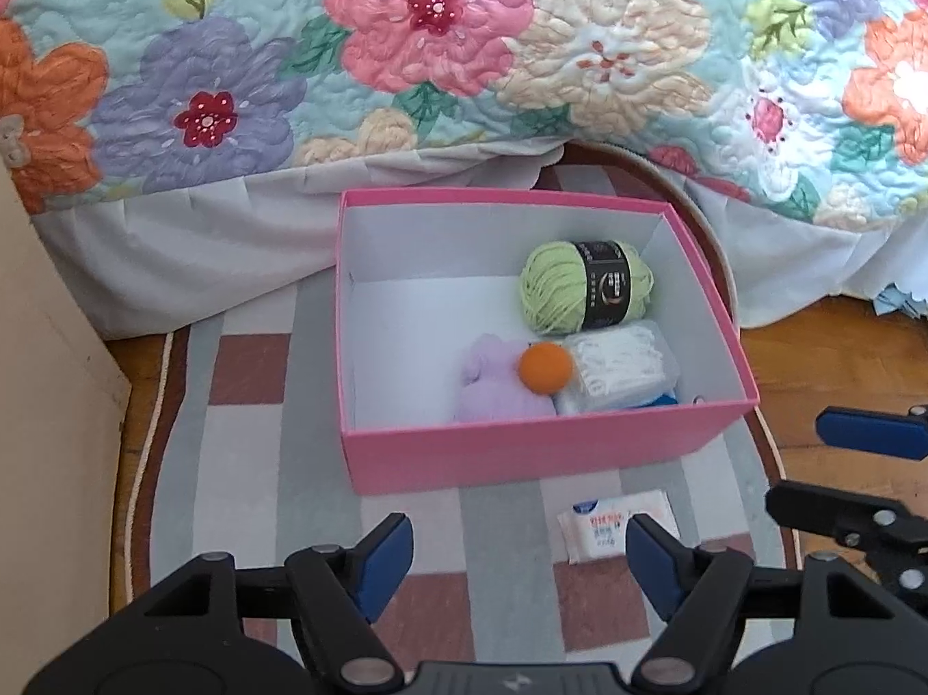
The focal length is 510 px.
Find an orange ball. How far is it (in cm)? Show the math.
Pixel: (546, 368)
Edge pixels: (526, 387), (564, 348)
Span in pixels = sqrt((564 - 526)^2 + (387 - 348)^2) = 54 px
Physical span ≈ 4.1 cm
Depth = focal length * physical span / span in pixels = 510 * 4.1 / 54 = 38.7 cm
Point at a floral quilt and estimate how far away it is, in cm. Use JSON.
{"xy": [510, 72], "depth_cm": 32.4}
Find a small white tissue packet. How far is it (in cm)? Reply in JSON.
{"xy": [602, 534], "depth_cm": 36.0}
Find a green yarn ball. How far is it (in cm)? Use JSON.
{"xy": [576, 288], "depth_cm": 40.5}
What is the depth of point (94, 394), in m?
0.28
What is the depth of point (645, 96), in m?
0.33
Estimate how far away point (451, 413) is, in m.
0.40
